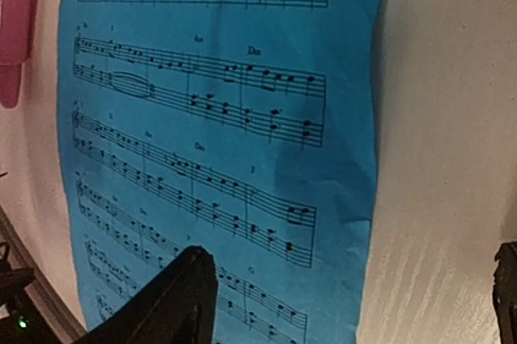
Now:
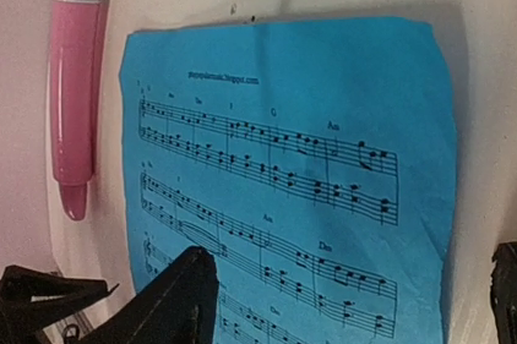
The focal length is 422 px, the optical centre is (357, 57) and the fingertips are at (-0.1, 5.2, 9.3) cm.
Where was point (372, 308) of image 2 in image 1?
[300, 113]
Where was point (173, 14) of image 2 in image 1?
out of view
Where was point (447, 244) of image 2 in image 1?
[377, 4]
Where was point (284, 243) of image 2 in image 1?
[213, 60]
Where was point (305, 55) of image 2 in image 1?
out of view
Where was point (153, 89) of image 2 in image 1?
out of view
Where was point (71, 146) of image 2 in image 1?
[9, 22]
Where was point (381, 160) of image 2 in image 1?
out of view
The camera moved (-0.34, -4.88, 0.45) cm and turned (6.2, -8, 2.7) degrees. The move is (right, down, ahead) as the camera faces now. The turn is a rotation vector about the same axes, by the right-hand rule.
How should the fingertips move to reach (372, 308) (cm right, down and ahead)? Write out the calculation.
In image 1: (300, 113)
Lens distortion: too large to triangulate
Depth by eye: about 11.7 cm
Right of the camera: about 0.5 cm
Down from the camera: about 8.0 cm
From the fingertips = (right, down, depth) - fingertips = (0.5, 8.0, 11.7) - (-0.1, 5.2, 9.3) = (0.6, 2.8, 2.4) cm
Is that point where the fingertips would close? no
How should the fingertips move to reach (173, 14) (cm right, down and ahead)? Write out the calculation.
In image 1: out of view, so can't triangulate
Depth by eye: about 19.5 cm
Right of the camera: about -9.2 cm
Down from the camera: about -2.1 cm
From the fingertips = (right, down, depth) - fingertips = (-9.2, -2.1, 19.5) - (-0.1, 5.2, 9.3) = (-9.1, -7.3, 10.2) cm
Is that point where the fingertips would close? no
